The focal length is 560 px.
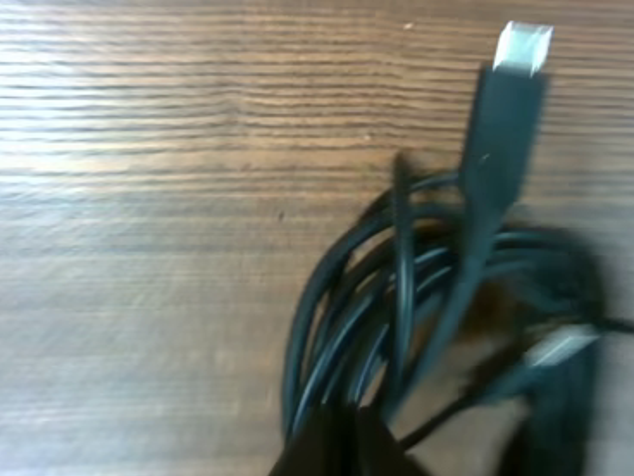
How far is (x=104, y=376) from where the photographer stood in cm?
17.0

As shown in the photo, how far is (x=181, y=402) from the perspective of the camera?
17.2 cm

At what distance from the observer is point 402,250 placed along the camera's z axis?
0.144 metres

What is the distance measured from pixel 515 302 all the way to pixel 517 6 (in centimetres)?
8.6

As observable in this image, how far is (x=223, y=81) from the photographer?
15.7 centimetres

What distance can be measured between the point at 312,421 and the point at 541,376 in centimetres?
10.5

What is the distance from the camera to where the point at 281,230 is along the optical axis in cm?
16.4

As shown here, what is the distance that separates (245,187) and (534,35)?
0.094 meters

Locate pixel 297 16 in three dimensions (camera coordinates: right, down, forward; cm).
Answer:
(-0.5, -6.1, 15.5)

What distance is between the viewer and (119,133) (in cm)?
15.9

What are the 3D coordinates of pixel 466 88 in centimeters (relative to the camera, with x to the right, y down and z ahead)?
(4.3, -4.3, 15.9)

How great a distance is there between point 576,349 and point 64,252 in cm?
15.3

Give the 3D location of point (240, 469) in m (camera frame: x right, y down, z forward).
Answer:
(-0.024, 0.072, 0.176)

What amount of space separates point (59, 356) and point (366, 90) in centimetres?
11.8

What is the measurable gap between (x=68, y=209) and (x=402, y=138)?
0.319 feet

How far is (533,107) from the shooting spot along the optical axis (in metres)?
0.158

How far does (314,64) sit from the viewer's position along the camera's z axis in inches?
6.19

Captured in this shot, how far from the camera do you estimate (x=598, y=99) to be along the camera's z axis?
160mm
